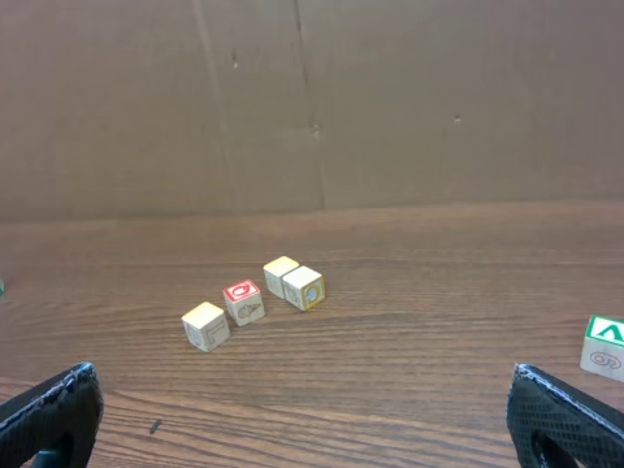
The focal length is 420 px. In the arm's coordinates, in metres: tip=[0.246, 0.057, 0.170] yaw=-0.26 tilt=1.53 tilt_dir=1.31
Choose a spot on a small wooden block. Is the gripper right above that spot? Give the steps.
Small wooden block: pixel (612, 337)
Spot straight below the gripper: below the image
Error right in the image: about 0.198 m
Error up in the image: about 0.162 m
Image right, in the arm's axes = (cos(yaw), sin(yaw)) = (cos(-0.26), sin(-0.26)) = (0.966, -0.257)
Image up, in the arm's axes = (-sin(yaw), cos(yaw)) = (0.257, 0.966)
Move = error right * image right + error up * image up = 0.198 * (0.966, -0.257) + 0.162 * (0.257, 0.966) = (0.233, 0.106) m
Goal = tip + move = (0.246, 0.057) + (0.233, 0.106) = (0.479, 0.163) m
Distance to move = sqrt(0.233^2 + 0.106^2) = 0.256 m
Lined up (within 0.02 m)? 0.256 >= 0.02, so no
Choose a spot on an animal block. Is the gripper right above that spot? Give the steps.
Animal block: pixel (303, 285)
Spot straight below the gripper: below the image
Error right in the image: about -0.023 m
Error up in the image: about 0.282 m
Image right, in the arm's axes = (cos(yaw), sin(yaw)) = (cos(-0.26), sin(-0.26)) = (0.966, -0.257)
Image up, in the arm's axes = (-sin(yaw), cos(yaw)) = (0.257, 0.966)
Move = error right * image right + error up * image up = -0.023 * (0.966, -0.257) + 0.282 * (0.257, 0.966) = (0.050, 0.278) m
Goal = tip + move = (0.246, 0.057) + (0.050, 0.278) = (0.296, 0.335) m
Distance to move = sqrt(0.050^2 + 0.278^2) = 0.282 m
Lined up (within 0.02 m)? 0.282 >= 0.02, so no
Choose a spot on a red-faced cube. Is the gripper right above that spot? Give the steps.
Red-faced cube: pixel (243, 298)
Spot straight below the gripper: below the image
Error right in the image: about -0.083 m
Error up in the image: about 0.272 m
Image right, in the arm's axes = (cos(yaw), sin(yaw)) = (cos(-0.26), sin(-0.26)) = (0.966, -0.257)
Image up, in the arm's axes = (-sin(yaw), cos(yaw)) = (0.257, 0.966)
Move = error right * image right + error up * image up = -0.083 * (0.966, -0.257) + 0.272 * (0.257, 0.966) = (-0.010, 0.284) m
Goal = tip + move = (0.246, 0.057) + (-0.010, 0.284) = (0.236, 0.341) m
Distance to move = sqrt((-0.010)^2 + 0.284^2) = 0.284 m
Lined up (within 0.02 m)? 0.284 >= 0.02, so no
